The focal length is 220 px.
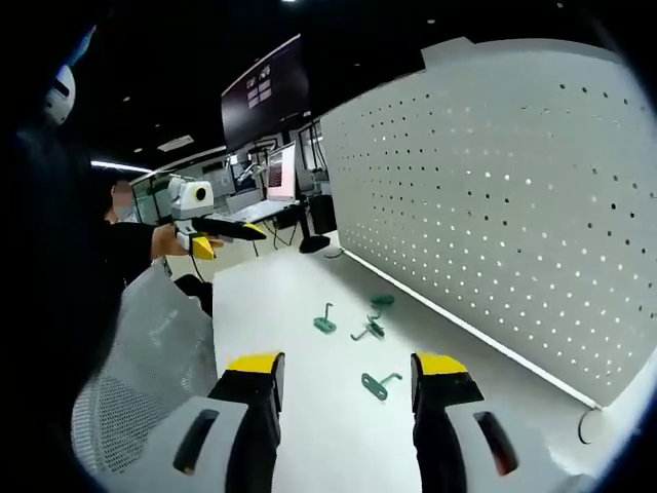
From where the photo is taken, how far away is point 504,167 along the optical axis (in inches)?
6.67

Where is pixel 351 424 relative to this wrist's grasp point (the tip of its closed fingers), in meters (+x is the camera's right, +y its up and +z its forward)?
(0.001, -0.138, 0.060)

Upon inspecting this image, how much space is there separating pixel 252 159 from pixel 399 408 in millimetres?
5347

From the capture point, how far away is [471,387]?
0.062 metres

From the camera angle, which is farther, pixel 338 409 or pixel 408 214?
pixel 408 214

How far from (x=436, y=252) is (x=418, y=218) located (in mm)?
60

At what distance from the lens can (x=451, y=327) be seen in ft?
0.979

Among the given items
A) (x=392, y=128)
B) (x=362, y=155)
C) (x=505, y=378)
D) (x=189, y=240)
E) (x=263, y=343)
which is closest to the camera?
(x=505, y=378)

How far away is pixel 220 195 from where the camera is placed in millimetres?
4835

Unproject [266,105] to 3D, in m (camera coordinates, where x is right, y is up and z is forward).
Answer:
(-0.284, 0.564, 0.660)

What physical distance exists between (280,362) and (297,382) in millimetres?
199

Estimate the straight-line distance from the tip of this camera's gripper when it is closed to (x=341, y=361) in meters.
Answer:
0.182

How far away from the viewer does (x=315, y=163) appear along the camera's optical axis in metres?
5.481

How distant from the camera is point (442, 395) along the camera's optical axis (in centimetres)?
6.3

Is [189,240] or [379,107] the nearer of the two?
[189,240]

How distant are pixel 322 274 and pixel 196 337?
1.045 ft

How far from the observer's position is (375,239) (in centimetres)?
45.2

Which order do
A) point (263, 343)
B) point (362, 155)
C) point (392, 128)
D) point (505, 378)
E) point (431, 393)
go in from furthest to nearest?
1. point (362, 155)
2. point (263, 343)
3. point (392, 128)
4. point (505, 378)
5. point (431, 393)

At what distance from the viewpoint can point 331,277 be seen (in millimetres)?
499

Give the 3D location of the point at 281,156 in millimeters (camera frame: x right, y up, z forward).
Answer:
(-258, 420, 865)

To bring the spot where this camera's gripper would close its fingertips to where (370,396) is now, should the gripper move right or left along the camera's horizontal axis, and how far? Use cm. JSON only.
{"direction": "right", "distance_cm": 2.4}

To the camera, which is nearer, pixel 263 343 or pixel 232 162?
pixel 263 343

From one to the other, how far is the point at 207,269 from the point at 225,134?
2430 mm

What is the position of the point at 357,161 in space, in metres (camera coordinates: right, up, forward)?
(0.034, 0.182, 0.410)

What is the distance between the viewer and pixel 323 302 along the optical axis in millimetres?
415

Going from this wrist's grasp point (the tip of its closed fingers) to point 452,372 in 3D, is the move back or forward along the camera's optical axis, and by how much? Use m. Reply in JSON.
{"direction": "back", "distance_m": 0.052}

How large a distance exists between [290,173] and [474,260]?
2.490 feet
